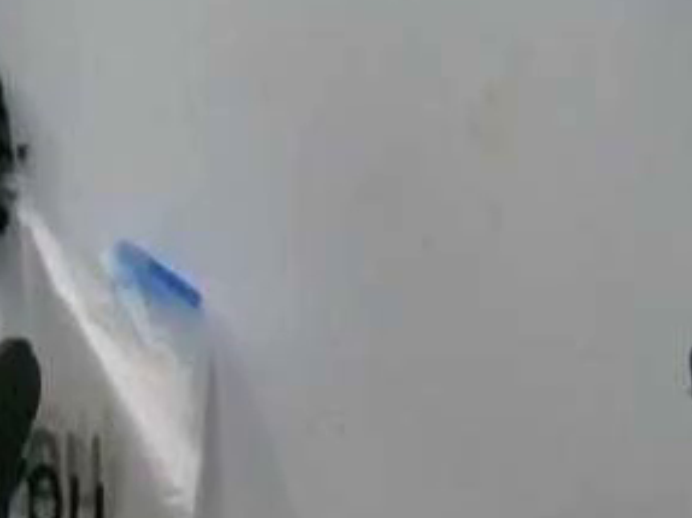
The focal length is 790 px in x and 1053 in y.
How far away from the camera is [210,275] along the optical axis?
457 mm

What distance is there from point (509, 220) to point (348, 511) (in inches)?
6.35

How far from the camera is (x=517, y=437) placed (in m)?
0.47

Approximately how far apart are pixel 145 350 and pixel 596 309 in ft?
0.87

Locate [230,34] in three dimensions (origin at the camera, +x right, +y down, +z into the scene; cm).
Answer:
(-6.8, -9.7, 46.2)

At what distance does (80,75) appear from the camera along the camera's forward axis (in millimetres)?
453

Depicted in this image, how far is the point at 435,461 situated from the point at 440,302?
0.07m

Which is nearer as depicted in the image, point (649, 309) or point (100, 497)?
point (100, 497)

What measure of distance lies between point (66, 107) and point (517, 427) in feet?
0.99

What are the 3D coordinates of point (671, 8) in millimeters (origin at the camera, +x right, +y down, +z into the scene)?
(191, -109, 489)

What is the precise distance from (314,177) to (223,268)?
67 mm

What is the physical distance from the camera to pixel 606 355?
48.0cm

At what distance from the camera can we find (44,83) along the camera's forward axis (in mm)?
451

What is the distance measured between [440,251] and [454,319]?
0.102ft

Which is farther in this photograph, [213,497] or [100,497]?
[213,497]

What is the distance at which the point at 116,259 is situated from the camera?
43.3 cm

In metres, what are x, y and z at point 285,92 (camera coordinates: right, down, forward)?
(-0.036, -0.072, 0.464)

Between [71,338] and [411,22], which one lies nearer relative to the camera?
[71,338]

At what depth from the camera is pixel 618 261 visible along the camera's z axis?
482mm

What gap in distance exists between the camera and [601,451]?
0.48 meters

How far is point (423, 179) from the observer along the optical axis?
0.47m
